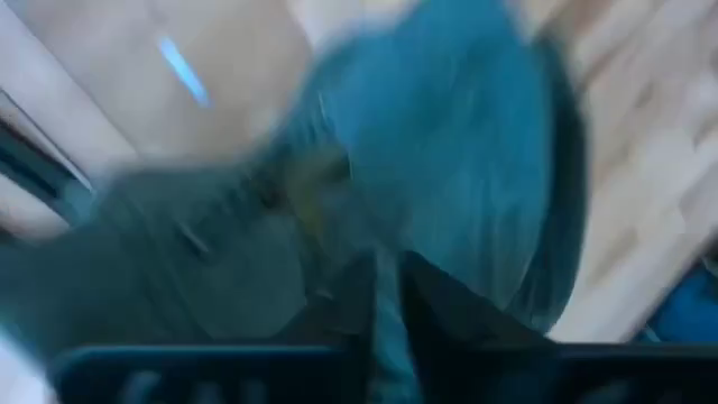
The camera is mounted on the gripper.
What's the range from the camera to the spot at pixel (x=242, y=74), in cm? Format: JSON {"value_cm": 27.9}
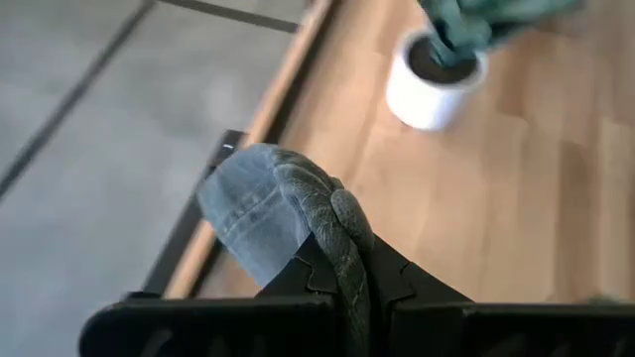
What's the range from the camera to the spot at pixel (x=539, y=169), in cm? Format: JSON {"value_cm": 39.0}
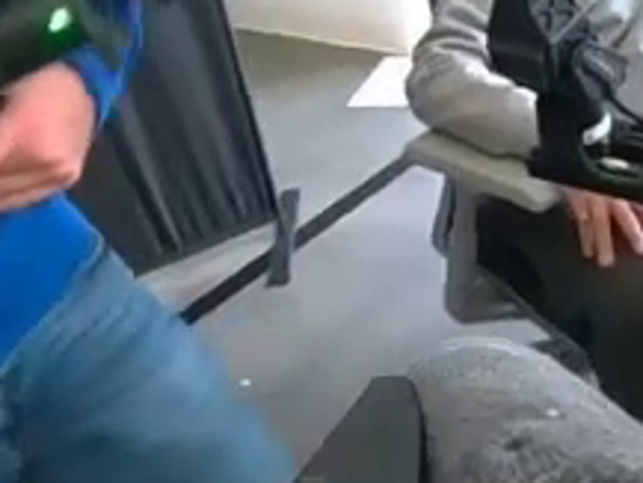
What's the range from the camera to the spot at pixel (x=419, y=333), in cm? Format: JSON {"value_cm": 211.7}
